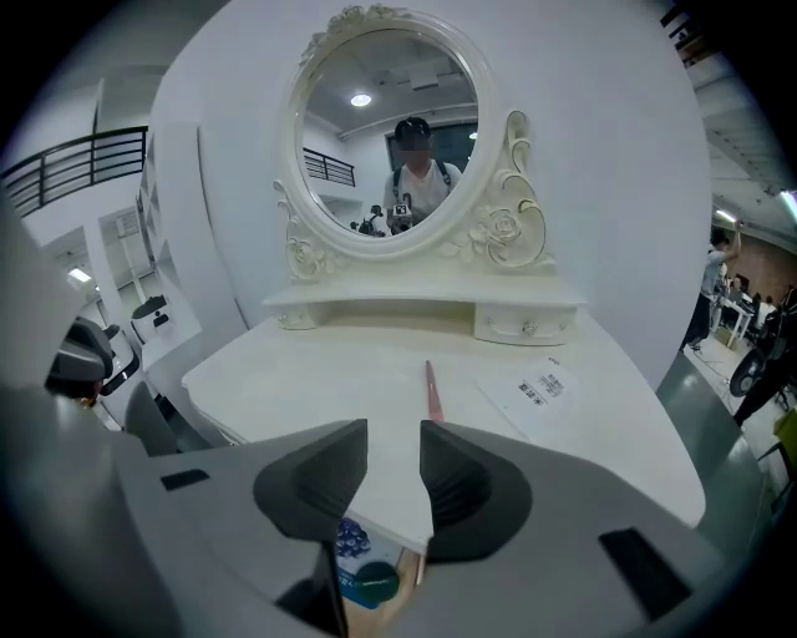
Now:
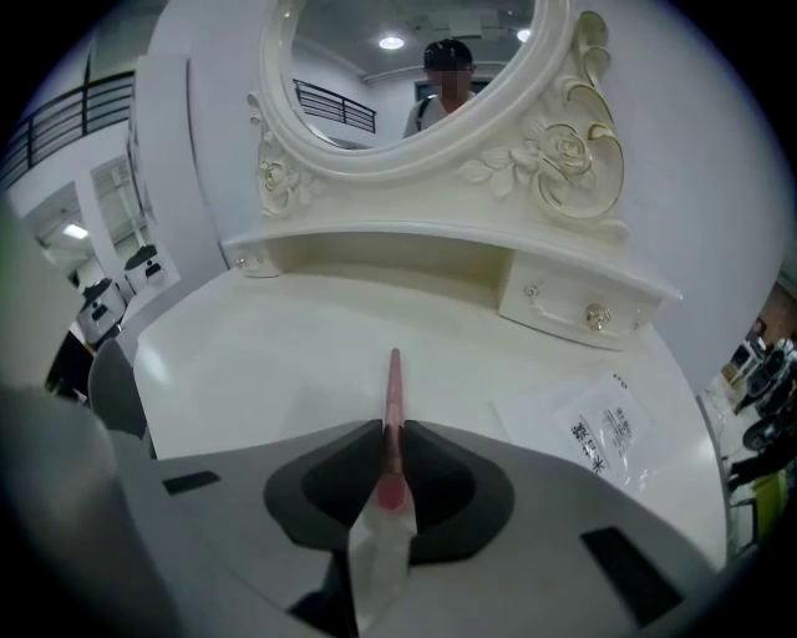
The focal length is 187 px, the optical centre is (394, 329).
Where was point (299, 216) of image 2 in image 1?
[325, 282]
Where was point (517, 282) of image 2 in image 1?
[480, 317]
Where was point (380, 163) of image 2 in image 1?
[387, 248]
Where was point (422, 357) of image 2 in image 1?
[433, 366]
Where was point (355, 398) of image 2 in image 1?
[403, 390]
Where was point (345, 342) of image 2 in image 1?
[387, 365]
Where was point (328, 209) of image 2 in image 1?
[349, 278]
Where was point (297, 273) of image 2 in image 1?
[330, 326]
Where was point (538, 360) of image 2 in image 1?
[499, 359]
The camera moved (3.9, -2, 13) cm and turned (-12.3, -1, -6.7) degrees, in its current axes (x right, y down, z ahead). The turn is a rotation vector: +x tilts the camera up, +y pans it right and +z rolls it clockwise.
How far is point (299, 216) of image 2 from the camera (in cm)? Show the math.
Match in image 1: (325, 282)
Lens distortion: too large to triangulate
Depth ≈ 33.9 cm
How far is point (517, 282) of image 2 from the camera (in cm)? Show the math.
Match in image 1: (480, 317)
Lens distortion: too large to triangulate
Depth ≈ 15.9 cm
